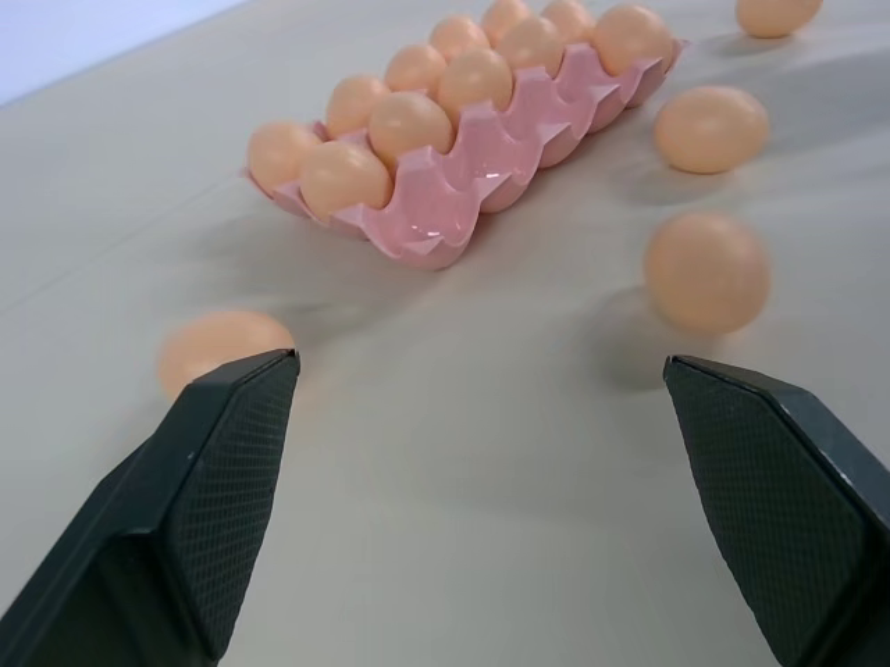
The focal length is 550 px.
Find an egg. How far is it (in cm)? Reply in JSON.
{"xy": [712, 131], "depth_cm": 23.2}
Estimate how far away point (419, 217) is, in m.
0.235
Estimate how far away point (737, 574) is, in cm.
7.7
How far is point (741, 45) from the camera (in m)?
0.359
